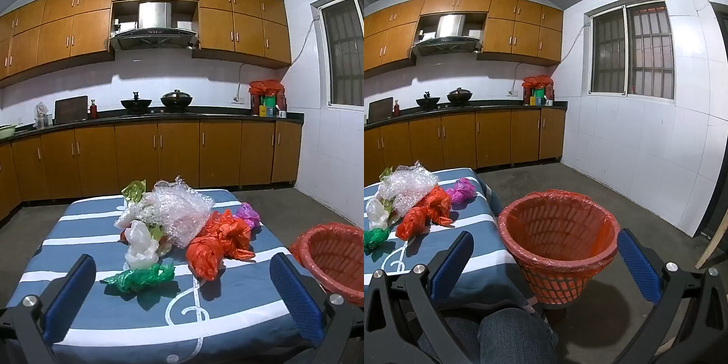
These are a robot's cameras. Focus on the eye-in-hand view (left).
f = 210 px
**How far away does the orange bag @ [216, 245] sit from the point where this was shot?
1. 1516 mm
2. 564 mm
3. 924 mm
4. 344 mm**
4

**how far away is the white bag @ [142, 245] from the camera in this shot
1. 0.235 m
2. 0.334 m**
2

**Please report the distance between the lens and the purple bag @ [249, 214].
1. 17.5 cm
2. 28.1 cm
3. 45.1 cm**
3

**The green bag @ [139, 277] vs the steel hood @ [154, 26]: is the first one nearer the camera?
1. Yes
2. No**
1

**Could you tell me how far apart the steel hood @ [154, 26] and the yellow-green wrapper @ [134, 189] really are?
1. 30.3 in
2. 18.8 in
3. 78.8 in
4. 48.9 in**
3

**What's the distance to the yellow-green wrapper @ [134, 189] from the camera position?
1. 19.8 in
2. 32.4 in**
1

